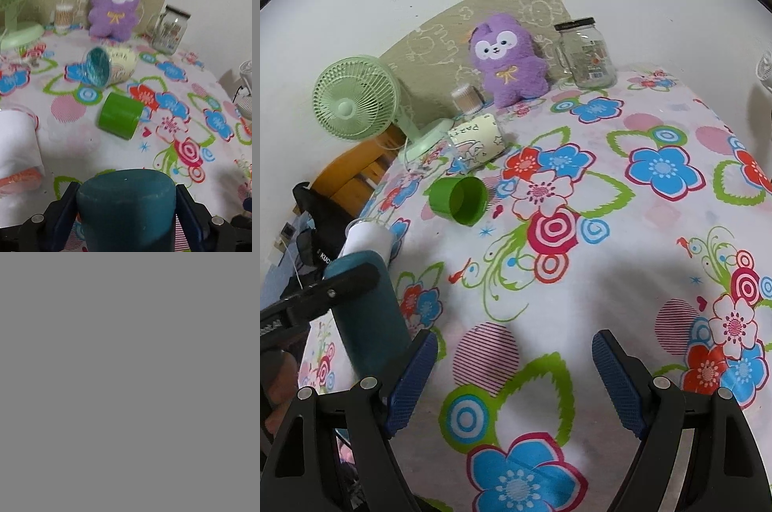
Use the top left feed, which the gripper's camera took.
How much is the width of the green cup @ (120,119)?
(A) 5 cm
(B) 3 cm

(A)

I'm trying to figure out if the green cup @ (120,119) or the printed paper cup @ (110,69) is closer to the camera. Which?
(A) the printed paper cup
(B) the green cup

(B)

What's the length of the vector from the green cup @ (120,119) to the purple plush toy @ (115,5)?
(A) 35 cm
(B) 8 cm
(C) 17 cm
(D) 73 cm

(A)

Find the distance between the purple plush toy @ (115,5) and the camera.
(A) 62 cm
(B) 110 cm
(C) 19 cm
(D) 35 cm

(D)

